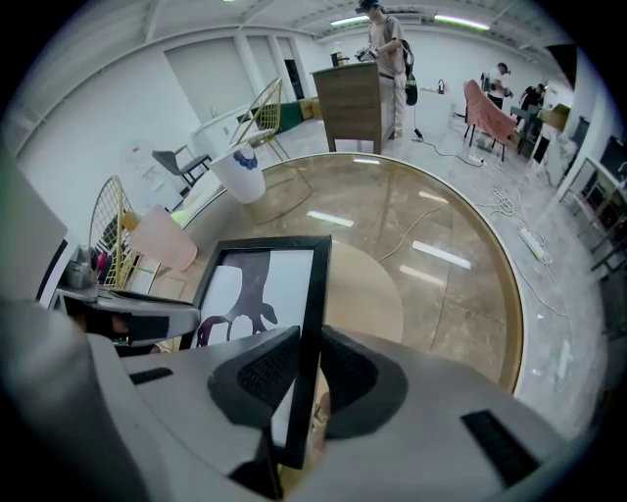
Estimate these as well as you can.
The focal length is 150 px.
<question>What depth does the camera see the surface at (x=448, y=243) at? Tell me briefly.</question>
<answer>The depth is 175 mm.</answer>
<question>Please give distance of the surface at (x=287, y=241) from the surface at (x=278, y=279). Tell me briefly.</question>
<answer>Best guess: 37 mm.</answer>
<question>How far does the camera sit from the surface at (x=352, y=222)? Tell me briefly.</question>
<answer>About 290 mm from the camera.</answer>
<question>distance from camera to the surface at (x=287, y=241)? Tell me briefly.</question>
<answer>Somewhere near 139 mm.</answer>
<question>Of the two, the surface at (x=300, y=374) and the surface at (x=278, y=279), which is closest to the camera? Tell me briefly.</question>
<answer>The surface at (x=300, y=374) is nearer.</answer>
